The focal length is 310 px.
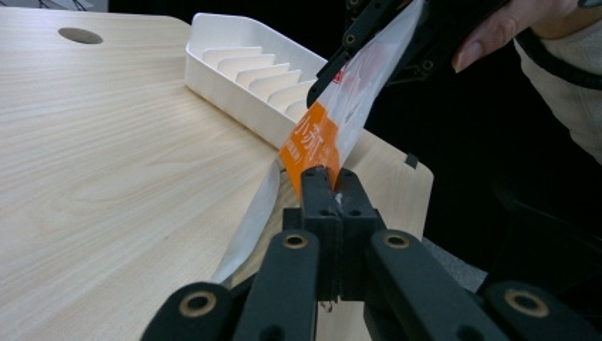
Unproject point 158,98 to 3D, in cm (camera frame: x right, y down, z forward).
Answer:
(-17.4, -8.8, 37.4)

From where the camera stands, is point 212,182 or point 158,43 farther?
point 158,43

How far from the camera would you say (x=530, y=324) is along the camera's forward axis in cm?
4.9

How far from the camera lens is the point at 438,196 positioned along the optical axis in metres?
1.068

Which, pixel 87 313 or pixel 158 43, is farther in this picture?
pixel 158 43

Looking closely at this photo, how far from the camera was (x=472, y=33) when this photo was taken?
0.175 m

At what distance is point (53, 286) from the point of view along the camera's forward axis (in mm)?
179

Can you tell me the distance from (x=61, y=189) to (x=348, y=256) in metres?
0.242

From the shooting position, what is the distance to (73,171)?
0.245 metres

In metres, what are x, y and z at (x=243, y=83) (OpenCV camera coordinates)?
(-0.071, -0.108, 0.380)

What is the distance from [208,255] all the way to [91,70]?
287mm

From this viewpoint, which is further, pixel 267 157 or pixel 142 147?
pixel 267 157

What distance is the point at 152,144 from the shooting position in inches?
12.07

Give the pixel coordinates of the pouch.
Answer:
(320, 134)

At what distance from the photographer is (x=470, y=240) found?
112.3cm

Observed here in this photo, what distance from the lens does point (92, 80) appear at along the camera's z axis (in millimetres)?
350

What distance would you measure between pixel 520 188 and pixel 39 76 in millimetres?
580

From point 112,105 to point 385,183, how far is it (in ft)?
1.144
